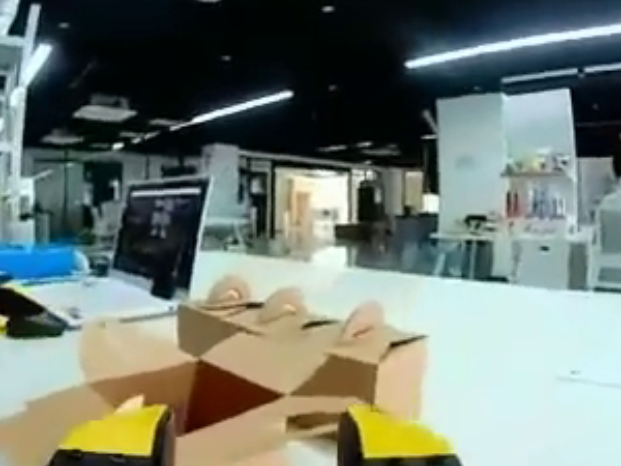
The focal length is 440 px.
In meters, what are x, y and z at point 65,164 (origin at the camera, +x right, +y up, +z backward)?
(-3.303, 0.907, -5.191)

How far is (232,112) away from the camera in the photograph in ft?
17.56

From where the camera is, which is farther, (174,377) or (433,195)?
(433,195)

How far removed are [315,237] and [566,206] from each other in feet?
9.71

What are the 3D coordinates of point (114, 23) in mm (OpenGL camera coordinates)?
(-1777, 1945, -3417)

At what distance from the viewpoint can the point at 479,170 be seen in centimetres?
487.7

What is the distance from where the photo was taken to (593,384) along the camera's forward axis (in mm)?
416

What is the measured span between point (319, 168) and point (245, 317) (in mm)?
5060

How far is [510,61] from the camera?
162.83 inches

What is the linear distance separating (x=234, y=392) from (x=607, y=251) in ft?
9.01

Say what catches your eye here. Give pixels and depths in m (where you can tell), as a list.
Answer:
- closed boxes [299, 340]
- laptop [154, 237]: 0.895 m

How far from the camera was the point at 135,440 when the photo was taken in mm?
85

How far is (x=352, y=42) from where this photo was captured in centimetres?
393.6

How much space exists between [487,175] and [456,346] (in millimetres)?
4647

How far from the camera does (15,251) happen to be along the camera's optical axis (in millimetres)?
974

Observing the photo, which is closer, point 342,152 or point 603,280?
point 603,280

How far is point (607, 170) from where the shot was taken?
4660 millimetres

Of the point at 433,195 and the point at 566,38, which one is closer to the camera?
the point at 566,38
